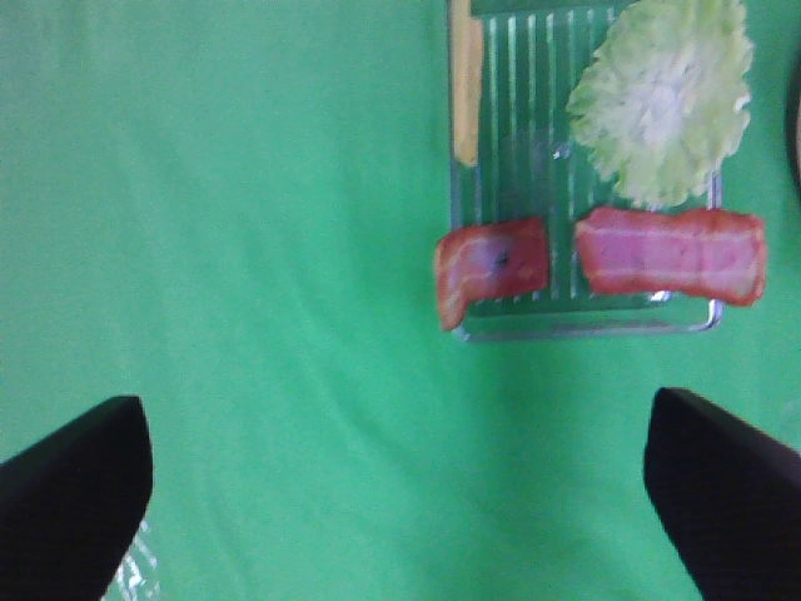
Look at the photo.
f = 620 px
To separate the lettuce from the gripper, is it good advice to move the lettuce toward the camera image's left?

No

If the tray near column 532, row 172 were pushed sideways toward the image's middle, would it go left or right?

Left

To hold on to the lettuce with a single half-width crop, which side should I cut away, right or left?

Left

